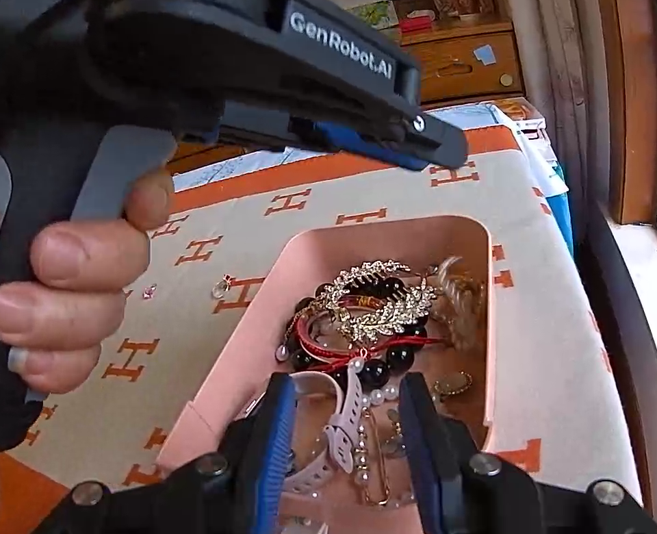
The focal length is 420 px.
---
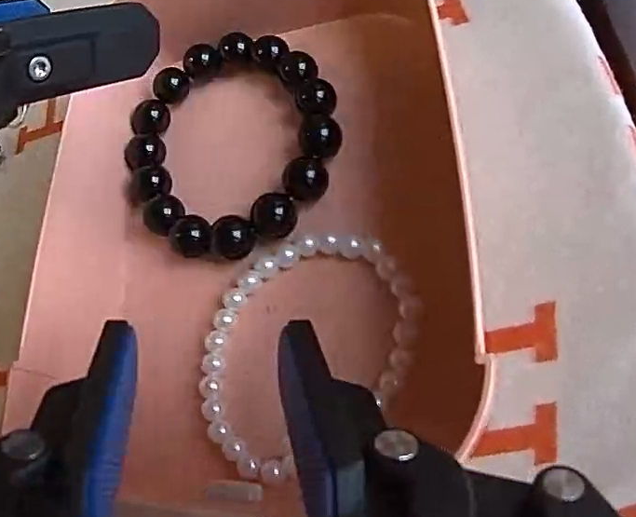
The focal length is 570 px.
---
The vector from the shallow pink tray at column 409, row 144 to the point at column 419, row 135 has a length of 0.5 cm.
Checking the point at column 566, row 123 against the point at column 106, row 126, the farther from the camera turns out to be the point at column 106, row 126.
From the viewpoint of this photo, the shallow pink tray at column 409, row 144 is 18.1 cm away.
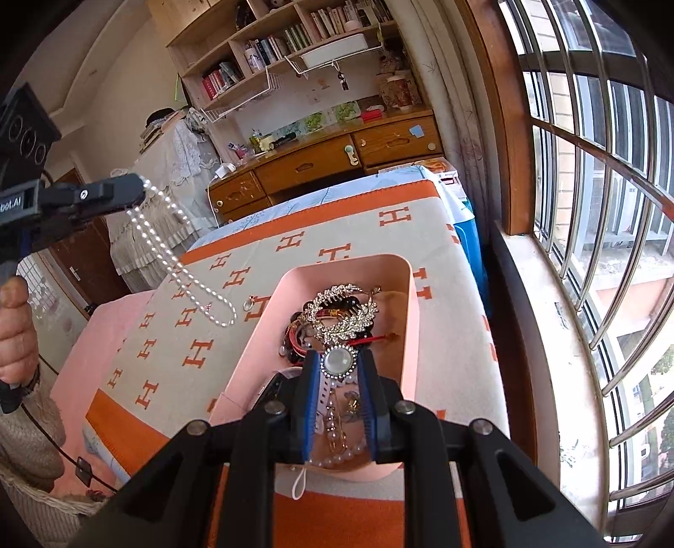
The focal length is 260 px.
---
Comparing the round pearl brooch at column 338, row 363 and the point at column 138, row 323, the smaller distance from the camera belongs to the round pearl brooch at column 338, row 363.
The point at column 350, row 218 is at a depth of 39.7 cm.
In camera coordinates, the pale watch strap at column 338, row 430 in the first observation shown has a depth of 16.6 cm.
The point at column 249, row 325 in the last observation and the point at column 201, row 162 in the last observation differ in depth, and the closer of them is the point at column 249, row 325 in the last observation.
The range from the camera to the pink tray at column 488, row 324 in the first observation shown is 16.0 cm.
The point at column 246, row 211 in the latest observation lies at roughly 124.3 cm from the camera.
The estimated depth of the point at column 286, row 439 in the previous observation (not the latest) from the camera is 16.2 cm.
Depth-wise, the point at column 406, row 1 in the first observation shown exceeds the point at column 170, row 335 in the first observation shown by 96.5 cm.
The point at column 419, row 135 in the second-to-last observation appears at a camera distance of 18.0 cm.
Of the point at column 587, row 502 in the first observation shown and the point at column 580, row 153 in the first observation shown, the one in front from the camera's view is the point at column 587, row 502 in the first observation shown.
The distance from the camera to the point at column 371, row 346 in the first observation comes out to 21.3 cm.
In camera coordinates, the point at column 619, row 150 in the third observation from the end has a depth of 67.8 cm.
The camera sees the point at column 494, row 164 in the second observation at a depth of 17.4 cm.
